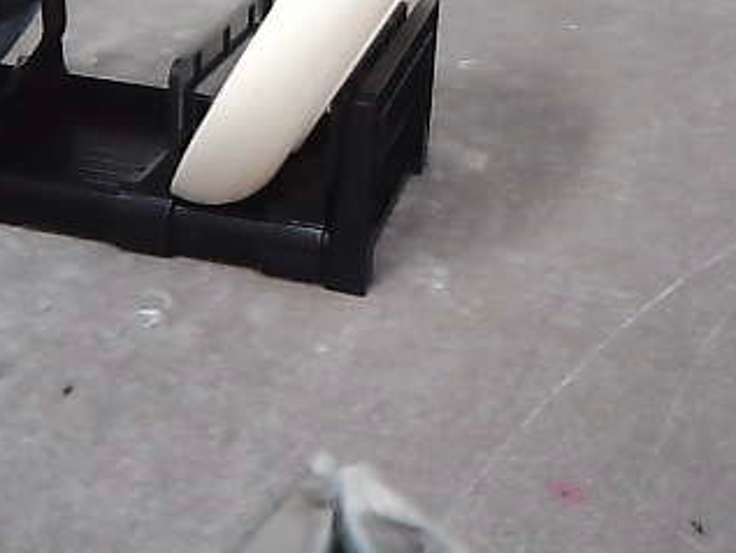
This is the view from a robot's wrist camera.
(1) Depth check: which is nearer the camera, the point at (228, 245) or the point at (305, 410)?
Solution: The point at (305, 410)
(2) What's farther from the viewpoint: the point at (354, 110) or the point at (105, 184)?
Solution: The point at (105, 184)
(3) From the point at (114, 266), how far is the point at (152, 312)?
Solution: 3.5 cm
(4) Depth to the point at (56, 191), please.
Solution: 40.5 cm
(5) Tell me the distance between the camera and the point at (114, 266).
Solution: 39.6 cm
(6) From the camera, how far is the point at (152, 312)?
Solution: 37.1 cm
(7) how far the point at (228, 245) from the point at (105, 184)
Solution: 5.5 cm
